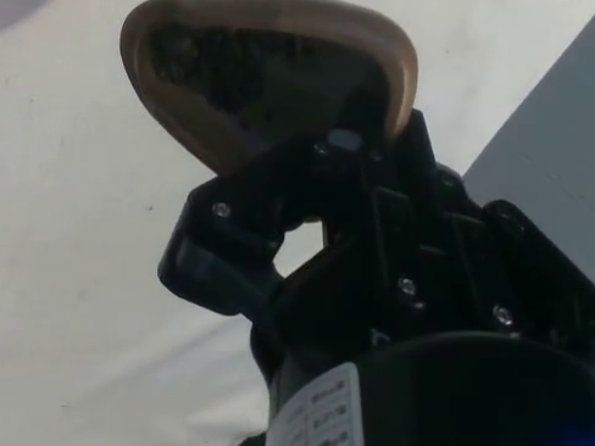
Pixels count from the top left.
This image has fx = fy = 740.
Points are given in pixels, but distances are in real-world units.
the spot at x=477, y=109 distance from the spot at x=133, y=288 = 35.4 cm
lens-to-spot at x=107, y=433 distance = 75.5 cm
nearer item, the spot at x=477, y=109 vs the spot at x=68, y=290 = The spot at x=68, y=290
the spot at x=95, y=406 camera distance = 70.1 cm
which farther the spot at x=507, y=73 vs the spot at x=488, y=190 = The spot at x=488, y=190
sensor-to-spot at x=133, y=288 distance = 59.2 cm
